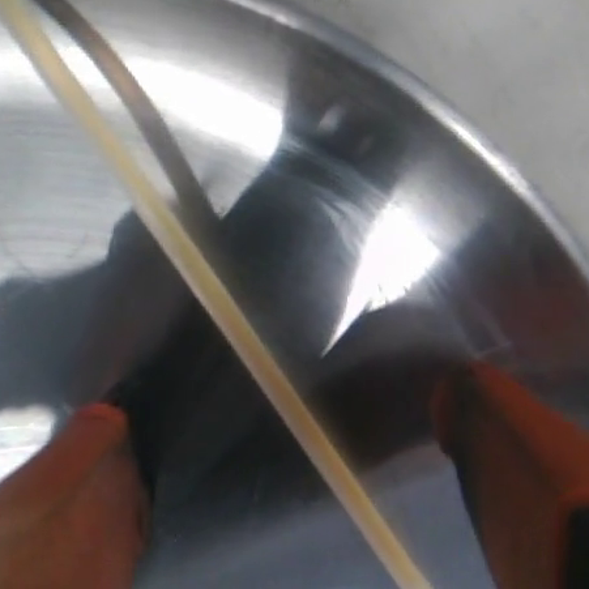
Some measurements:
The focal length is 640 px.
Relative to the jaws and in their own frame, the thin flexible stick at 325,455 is 0.4 centimeters right, 1.1 centimeters down and 0.6 centimeters forward.
